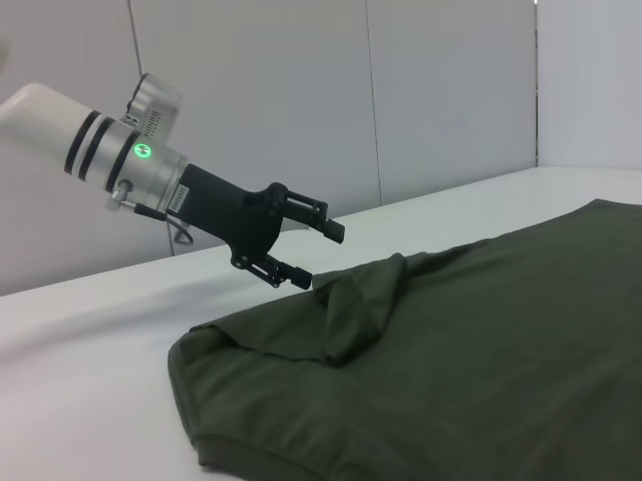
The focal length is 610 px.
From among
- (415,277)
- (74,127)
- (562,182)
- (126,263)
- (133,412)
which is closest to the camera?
(133,412)

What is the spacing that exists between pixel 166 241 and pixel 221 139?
16.8cm

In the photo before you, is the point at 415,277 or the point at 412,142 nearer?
the point at 415,277

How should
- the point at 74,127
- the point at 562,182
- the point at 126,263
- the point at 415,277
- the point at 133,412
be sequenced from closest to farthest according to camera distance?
the point at 133,412 → the point at 74,127 → the point at 415,277 → the point at 126,263 → the point at 562,182

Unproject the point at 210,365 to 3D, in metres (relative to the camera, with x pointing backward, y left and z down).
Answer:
(-0.463, 0.089, 0.094)

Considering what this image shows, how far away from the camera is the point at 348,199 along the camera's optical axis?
1.033 m

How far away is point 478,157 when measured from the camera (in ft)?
3.848

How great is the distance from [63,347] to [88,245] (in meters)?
0.290

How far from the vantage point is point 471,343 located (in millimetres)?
459

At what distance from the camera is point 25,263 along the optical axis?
2.533 feet

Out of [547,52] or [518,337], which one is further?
[547,52]

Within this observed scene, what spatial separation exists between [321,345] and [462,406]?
13.9cm

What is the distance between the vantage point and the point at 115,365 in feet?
1.629

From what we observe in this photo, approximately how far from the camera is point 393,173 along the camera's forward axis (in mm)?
1075

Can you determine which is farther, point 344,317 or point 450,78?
point 450,78

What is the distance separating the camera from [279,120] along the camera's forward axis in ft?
3.080

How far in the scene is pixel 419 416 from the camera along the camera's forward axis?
0.364 meters

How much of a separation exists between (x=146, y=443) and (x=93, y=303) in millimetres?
329

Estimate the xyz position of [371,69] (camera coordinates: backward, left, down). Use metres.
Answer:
(-1.010, -0.074, -0.286)

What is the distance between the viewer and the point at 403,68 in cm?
104.4

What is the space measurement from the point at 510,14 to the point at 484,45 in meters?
0.084

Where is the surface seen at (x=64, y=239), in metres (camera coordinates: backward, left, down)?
(-0.795, 0.340, -0.002)

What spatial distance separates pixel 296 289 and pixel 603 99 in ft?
2.534
